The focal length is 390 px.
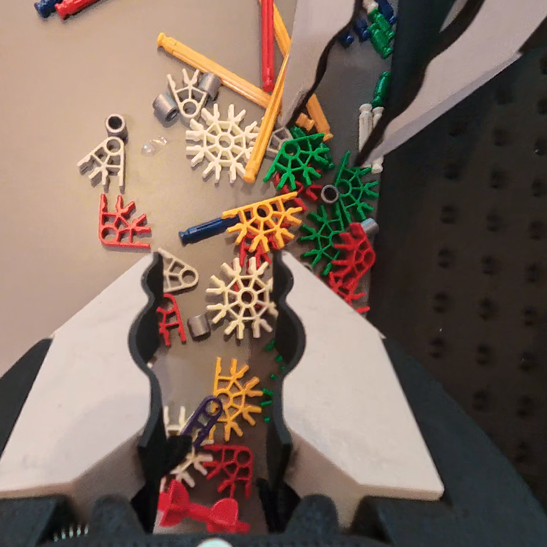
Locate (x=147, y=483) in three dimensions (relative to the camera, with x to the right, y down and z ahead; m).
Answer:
(-0.025, 0.041, 0.070)

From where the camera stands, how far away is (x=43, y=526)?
5.0 centimetres

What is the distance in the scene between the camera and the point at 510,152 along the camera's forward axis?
0.709 feet

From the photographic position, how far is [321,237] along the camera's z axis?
19.9cm

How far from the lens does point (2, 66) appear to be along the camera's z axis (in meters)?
0.171

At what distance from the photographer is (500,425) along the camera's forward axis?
0.196 m

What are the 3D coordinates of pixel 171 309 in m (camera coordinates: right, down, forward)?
(-0.049, 0.018, 0.173)

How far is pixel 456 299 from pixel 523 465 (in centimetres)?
8.4

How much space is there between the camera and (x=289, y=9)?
0.215 meters

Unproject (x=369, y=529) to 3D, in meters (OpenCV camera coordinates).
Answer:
(0.014, 0.040, 0.061)

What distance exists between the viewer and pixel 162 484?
0.533 ft

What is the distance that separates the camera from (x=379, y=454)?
0.068 meters

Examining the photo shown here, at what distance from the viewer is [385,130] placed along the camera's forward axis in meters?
0.167
